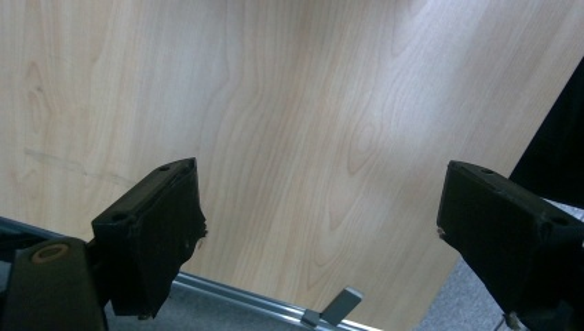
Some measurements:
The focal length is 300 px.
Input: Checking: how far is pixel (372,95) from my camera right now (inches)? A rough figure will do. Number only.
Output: 9
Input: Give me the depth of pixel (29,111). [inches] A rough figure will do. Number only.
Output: 10
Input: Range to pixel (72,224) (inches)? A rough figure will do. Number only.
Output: 12
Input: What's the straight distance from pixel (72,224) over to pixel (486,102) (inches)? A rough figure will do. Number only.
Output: 15
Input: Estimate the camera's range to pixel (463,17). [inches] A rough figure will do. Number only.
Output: 8
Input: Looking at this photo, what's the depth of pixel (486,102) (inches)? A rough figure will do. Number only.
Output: 9
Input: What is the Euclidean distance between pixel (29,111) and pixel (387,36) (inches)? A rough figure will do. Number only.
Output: 12
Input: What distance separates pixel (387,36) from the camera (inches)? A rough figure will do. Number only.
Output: 9
